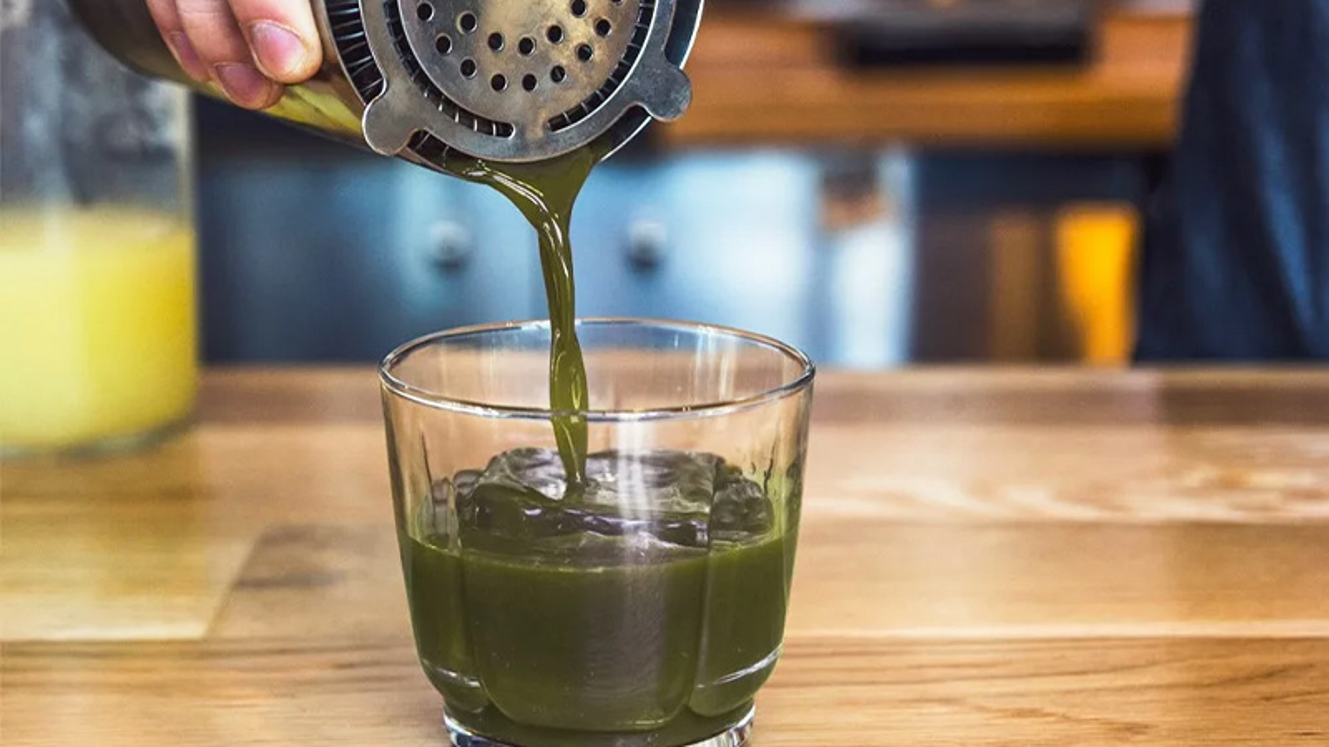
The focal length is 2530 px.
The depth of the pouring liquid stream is 53 centimeters.
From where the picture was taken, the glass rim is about 47 centimeters away.
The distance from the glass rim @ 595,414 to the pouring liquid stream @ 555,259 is 7 centimeters.
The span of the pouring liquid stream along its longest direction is 7 centimeters.
